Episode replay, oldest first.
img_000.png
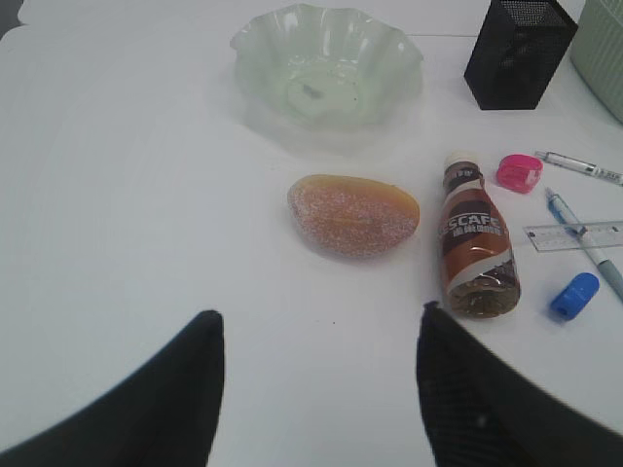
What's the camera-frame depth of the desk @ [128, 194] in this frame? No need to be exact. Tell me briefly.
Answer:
Maybe 0.46 meters.
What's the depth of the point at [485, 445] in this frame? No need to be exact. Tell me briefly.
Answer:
0.08 meters.
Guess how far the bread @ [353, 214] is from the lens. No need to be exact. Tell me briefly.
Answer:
Looks like 0.39 meters.
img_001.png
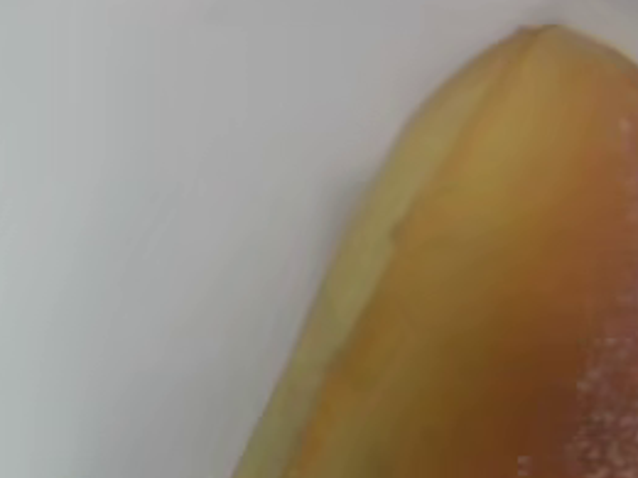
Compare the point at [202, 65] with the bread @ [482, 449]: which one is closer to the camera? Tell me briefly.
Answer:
The bread @ [482, 449].
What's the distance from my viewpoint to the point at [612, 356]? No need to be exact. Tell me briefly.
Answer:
I'd say 0.14 meters.
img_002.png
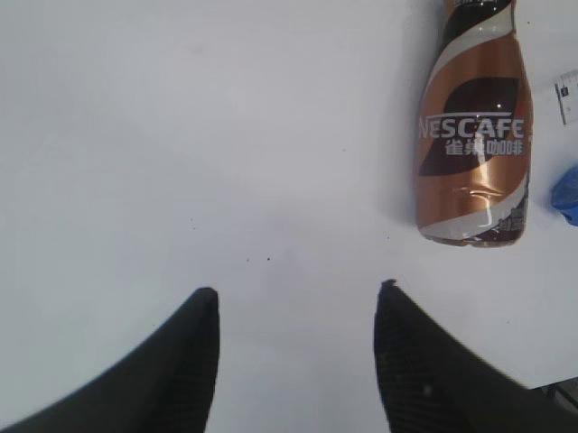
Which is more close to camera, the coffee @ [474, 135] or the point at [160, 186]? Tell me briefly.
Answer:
The coffee @ [474, 135] is closest.
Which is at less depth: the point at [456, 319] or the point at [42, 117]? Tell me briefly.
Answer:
The point at [42, 117] is closer.
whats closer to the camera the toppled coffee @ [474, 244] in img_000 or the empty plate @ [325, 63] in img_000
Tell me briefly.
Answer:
It looks like the toppled coffee is nearer.
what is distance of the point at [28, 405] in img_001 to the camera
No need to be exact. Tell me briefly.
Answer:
Close to 0.22 meters.
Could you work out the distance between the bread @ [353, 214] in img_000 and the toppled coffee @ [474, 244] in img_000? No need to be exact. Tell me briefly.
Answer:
About 0.10 meters.
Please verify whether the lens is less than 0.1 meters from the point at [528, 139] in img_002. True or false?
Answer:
false
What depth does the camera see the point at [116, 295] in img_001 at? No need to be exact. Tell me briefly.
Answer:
It's roughly 0.21 meters from the lens.
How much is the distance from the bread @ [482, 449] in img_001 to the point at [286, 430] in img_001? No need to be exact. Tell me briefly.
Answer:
Roughly 0.03 meters.
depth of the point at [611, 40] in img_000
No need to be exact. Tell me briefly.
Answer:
Approximately 0.58 meters.
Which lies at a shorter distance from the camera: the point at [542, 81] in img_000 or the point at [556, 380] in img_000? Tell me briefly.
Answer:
The point at [556, 380] in img_000 is closer.
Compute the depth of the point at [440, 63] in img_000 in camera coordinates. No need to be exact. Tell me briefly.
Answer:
About 0.64 meters.
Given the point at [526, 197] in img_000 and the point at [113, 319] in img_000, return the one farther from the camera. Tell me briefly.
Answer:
I'd go with the point at [526, 197] in img_000.
